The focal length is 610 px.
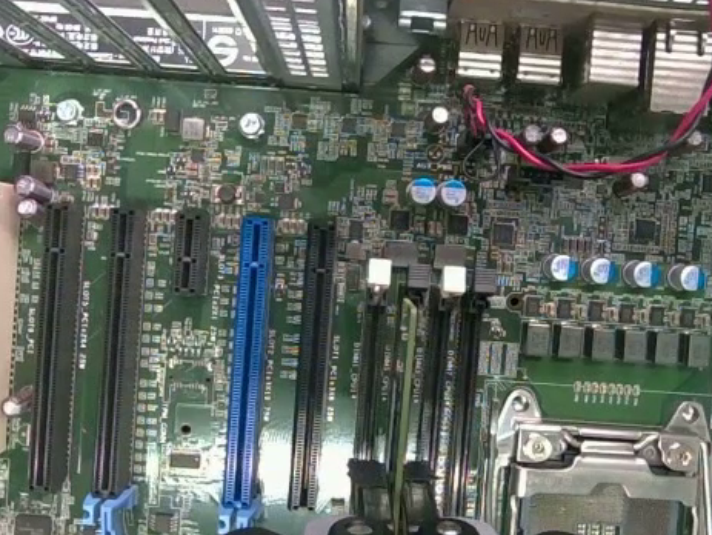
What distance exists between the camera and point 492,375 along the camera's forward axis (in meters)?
0.196

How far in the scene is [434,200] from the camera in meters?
0.195

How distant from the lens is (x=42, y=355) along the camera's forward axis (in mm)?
192

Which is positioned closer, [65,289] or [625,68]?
[625,68]

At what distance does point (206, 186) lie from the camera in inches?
7.65

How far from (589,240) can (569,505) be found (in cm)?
8.6

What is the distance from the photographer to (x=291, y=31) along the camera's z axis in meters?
0.142

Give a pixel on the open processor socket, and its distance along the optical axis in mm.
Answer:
(609, 472), 190 mm

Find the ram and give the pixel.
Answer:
[405, 397]

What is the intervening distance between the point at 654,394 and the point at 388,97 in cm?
13.0

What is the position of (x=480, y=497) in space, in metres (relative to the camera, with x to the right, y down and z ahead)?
(0.040, 0.074, 0.196)

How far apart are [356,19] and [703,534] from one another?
19.2 centimetres

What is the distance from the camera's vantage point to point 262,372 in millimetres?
194

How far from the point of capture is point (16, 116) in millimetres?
193

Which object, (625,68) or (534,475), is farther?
(534,475)

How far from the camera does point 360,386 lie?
19.5 cm

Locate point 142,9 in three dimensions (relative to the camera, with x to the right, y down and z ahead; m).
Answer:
(-0.049, -0.060, 0.138)

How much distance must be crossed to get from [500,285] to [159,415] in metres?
0.118

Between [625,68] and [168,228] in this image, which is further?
[168,228]
